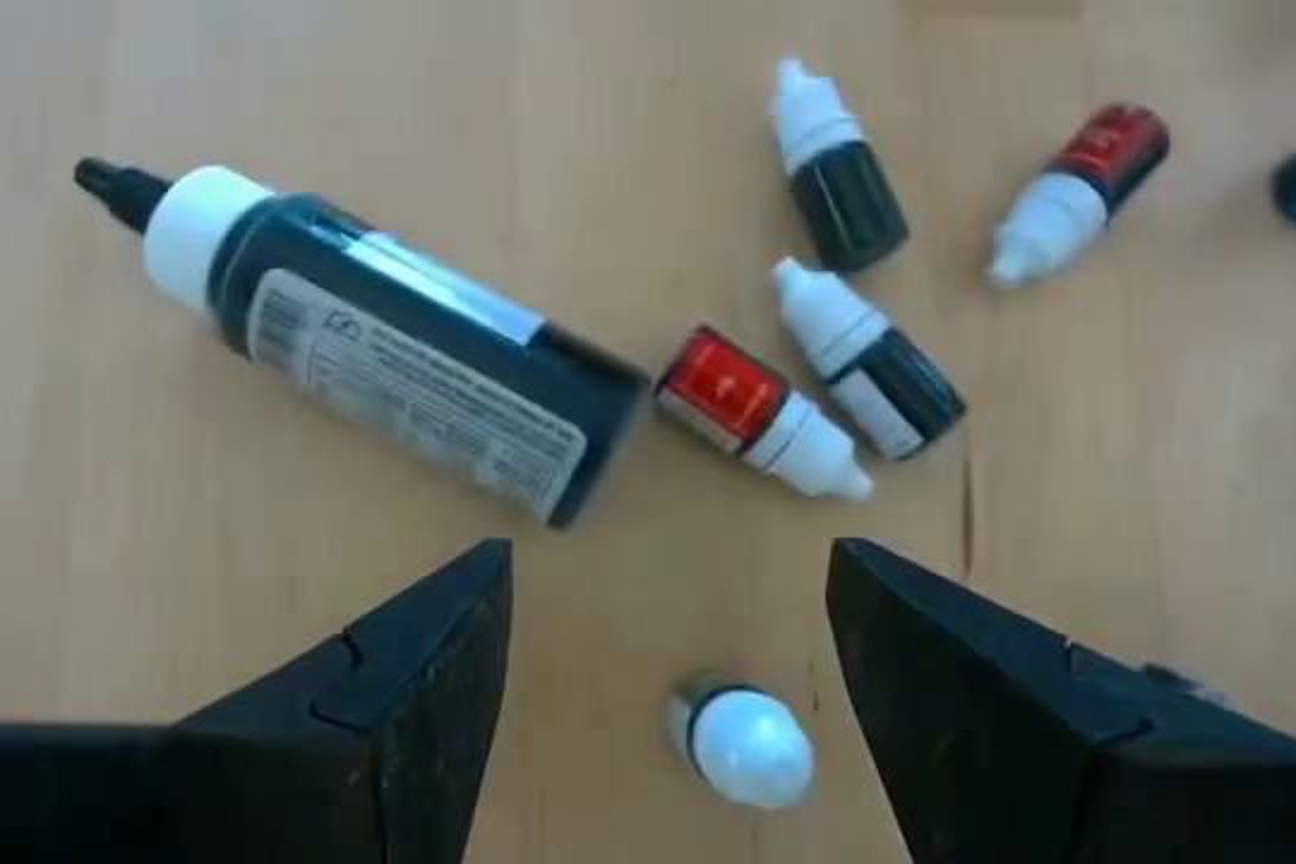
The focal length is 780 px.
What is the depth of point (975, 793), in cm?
7.0
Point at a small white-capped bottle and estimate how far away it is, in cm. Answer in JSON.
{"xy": [747, 745], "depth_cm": 14.3}
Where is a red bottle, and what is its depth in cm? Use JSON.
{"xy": [750, 402], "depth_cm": 15.6}
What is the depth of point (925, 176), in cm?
18.4
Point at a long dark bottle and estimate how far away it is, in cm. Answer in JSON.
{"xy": [380, 337], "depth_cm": 13.7}
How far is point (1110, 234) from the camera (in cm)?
18.5
